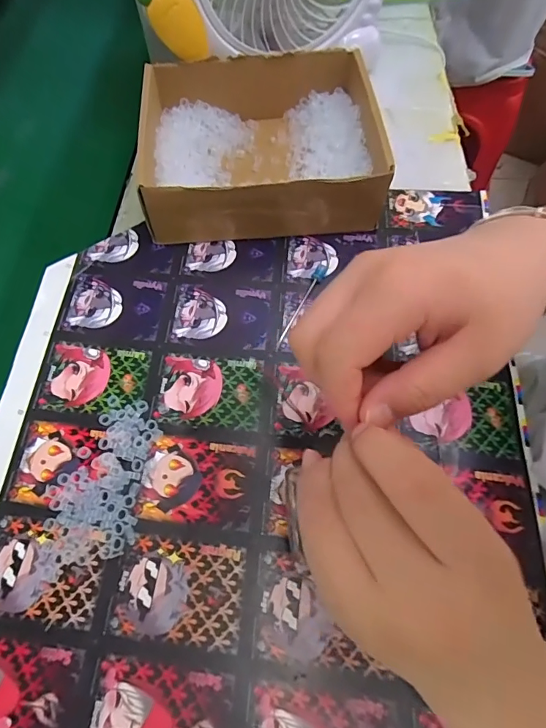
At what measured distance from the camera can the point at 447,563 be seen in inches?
6.42

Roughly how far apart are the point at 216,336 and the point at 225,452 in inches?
3.72

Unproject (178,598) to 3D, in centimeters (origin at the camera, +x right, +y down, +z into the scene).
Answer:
(-6.2, 14.7, 29.3)

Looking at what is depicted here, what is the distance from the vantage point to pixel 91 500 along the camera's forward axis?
30.7 centimetres

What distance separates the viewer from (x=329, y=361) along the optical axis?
0.638 ft

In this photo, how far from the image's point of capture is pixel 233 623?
0.289 m

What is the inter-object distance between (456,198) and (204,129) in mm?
256

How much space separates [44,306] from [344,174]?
28.9 centimetres

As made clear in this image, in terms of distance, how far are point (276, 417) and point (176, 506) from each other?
94 mm

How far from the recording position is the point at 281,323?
1.208 feet

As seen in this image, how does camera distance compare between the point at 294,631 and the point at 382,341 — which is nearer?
the point at 382,341

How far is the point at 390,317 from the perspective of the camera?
7.14 inches

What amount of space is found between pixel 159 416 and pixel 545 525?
0.891ft

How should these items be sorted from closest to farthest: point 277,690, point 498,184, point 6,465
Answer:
1. point 277,690
2. point 6,465
3. point 498,184

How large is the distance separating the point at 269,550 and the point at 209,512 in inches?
1.83

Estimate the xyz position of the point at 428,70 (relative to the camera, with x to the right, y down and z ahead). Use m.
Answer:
(0.175, -0.333, 0.481)

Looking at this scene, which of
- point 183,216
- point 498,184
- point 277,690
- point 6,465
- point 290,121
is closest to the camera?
point 277,690

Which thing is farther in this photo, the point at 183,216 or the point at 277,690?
the point at 183,216

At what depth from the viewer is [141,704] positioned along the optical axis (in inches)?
10.67

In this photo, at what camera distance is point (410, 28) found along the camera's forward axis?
1.658 feet

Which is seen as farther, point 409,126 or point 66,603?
point 409,126

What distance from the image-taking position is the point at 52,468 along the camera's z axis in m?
0.318

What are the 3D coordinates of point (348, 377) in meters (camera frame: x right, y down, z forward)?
(0.032, 0.005, 0.193)
